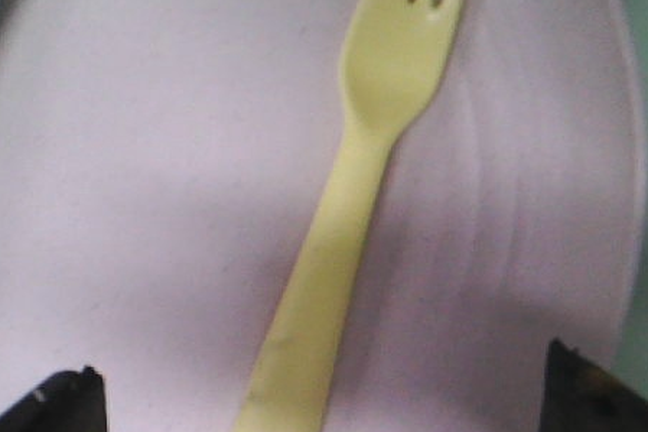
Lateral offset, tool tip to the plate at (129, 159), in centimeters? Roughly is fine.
5 centimeters to the left or so.
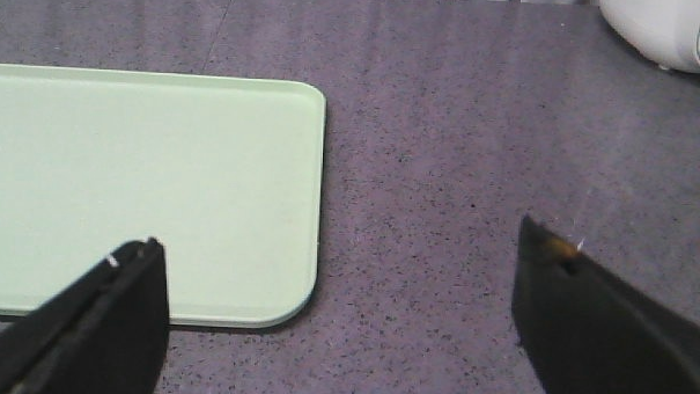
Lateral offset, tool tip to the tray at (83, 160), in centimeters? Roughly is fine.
19 centimeters to the left or so.
